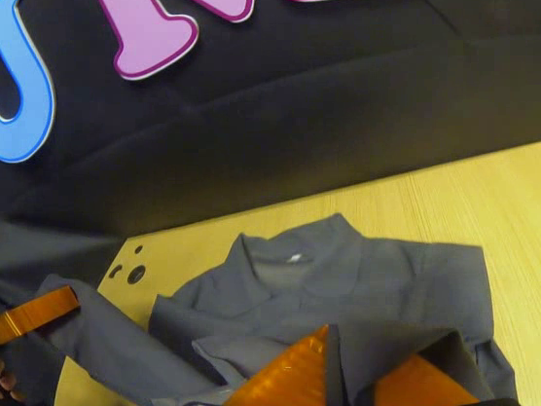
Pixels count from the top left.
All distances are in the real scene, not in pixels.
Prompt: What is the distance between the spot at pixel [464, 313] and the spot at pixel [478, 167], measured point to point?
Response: 28.4 cm

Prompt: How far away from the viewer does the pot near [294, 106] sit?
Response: I can't spot any pot.

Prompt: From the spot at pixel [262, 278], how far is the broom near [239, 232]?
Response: I can't see the broom here.

